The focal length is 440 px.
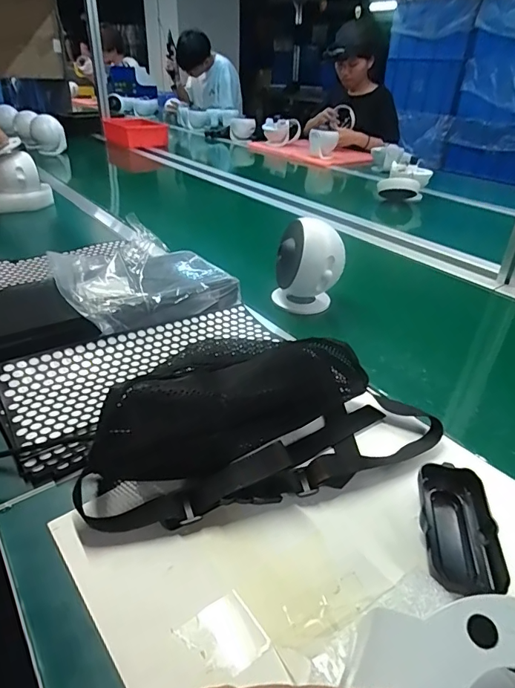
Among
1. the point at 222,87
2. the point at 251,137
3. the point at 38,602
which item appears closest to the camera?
the point at 38,602

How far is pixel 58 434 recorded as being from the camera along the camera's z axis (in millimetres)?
419

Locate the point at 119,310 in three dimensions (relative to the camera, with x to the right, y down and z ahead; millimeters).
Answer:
(-178, -43, 565)

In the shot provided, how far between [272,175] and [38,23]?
1209mm

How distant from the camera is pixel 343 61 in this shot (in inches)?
69.35

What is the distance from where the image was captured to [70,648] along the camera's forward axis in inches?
11.14

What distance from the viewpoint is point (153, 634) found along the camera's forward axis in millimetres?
290

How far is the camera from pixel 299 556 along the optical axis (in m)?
0.335

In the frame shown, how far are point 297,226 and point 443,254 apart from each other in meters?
0.428

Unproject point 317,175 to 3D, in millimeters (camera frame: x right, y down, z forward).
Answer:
(239, -665, 1743)

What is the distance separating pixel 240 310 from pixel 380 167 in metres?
1.278

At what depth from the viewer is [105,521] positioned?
351mm

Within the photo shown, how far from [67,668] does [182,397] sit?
0.628 ft

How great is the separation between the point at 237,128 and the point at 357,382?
1.950m

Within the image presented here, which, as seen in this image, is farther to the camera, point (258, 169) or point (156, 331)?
point (258, 169)

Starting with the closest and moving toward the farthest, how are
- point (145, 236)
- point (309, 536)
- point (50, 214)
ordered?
point (309, 536), point (145, 236), point (50, 214)

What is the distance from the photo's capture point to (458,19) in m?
2.260

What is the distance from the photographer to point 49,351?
503mm

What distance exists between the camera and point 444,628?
16.6cm

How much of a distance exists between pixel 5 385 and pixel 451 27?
9.059 ft

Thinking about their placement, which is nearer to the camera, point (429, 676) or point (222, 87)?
point (429, 676)

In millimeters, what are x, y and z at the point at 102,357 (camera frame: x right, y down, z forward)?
(-183, 16, 518)

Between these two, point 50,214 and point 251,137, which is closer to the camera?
point 50,214
